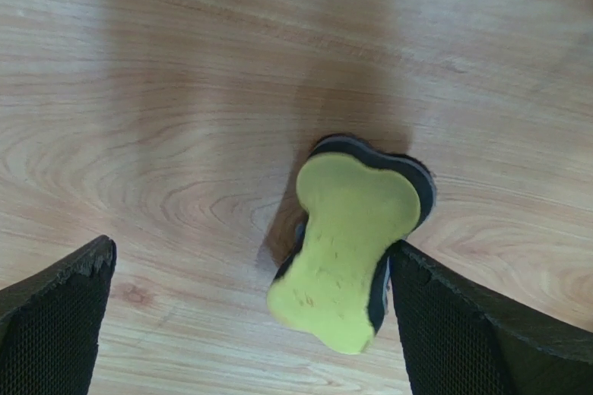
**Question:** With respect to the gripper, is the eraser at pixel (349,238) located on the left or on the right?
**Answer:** The eraser at pixel (349,238) lies to the gripper's right.

